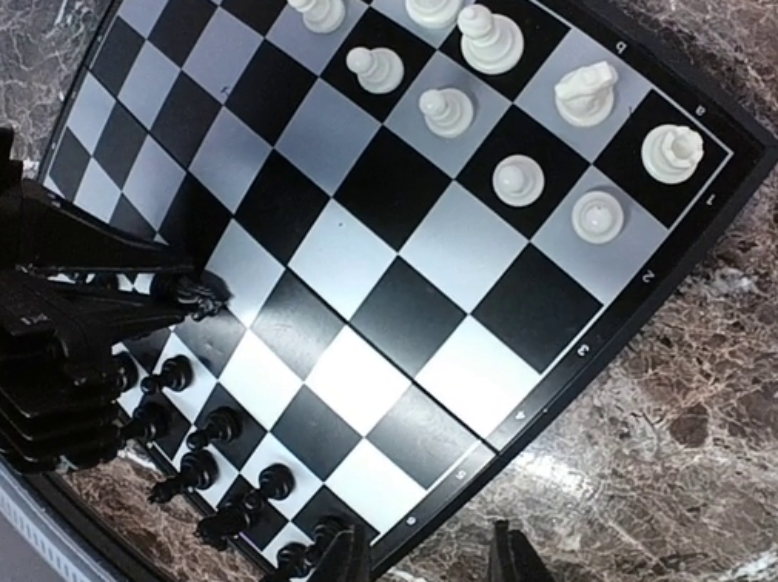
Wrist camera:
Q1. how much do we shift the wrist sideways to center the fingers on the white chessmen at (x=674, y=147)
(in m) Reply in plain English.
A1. Lining my fingers up with the white chessmen at (x=674, y=147) takes a sideways move of 0.071 m to the right.

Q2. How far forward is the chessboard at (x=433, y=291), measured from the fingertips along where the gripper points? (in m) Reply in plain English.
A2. Measured along the approach axis, the fingertips are short of the chessboard at (x=433, y=291) by 0.098 m.

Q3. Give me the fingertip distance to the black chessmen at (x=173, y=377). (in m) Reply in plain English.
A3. The black chessmen at (x=173, y=377) is located 0.164 m from the end effector's fingertips.

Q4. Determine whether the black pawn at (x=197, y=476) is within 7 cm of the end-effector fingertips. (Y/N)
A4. N

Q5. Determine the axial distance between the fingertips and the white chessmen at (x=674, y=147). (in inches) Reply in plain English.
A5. Along the tool axis, the white chessmen at (x=674, y=147) sits beyond the tool tip by 3.2 in.

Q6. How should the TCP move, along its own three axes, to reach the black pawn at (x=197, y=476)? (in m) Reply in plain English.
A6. The hand-frame displacement from the fingertips to the black pawn at (x=197, y=476) is 0.106 m to the left, 0.084 m down and 0.095 m forward.

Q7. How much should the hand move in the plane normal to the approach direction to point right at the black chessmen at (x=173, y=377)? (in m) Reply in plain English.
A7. The sideways and vertical offset from the gripper's axis to the black chessmen at (x=173, y=377) is 0.113 m to the left and 0.040 m down.

